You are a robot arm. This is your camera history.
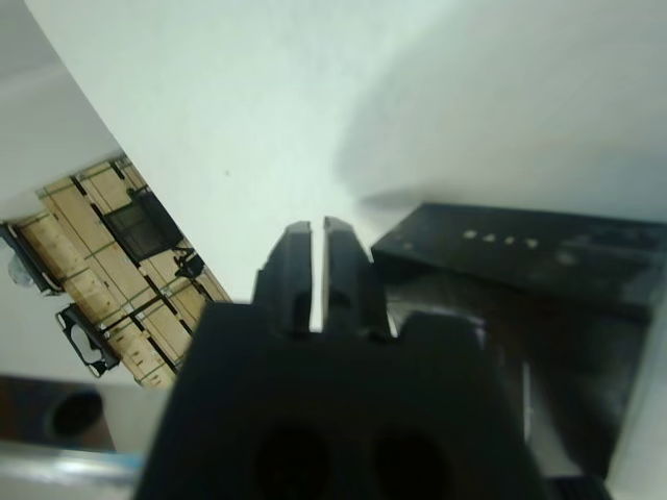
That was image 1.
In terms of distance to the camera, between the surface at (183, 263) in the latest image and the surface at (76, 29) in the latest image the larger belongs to the surface at (183, 263) in the latest image.
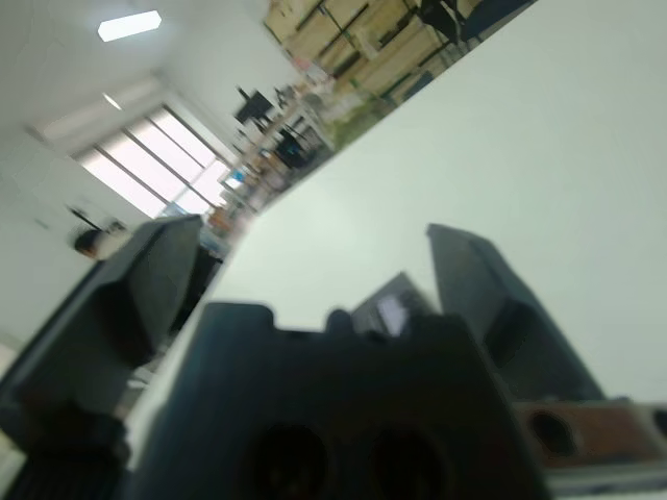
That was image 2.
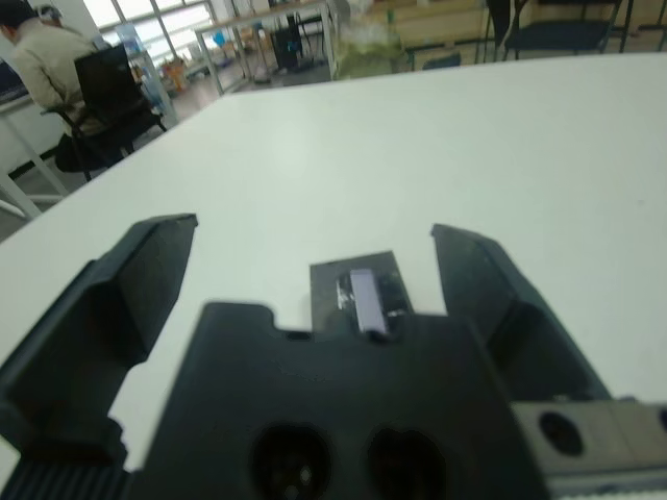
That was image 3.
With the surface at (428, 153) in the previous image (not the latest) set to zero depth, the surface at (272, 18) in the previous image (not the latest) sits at 208 cm.
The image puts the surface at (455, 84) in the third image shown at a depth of 45 cm.
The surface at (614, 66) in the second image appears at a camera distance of 24 cm.
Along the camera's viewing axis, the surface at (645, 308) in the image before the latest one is 13 cm out.
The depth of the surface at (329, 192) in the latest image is 30 cm.
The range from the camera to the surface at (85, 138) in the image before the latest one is 393 cm.
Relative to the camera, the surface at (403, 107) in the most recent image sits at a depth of 43 cm.
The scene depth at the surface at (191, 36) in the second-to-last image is 463 cm.
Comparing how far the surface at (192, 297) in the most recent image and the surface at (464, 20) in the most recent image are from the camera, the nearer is the surface at (192, 297) in the most recent image.
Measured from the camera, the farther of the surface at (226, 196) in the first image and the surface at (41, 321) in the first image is the surface at (41, 321) in the first image.
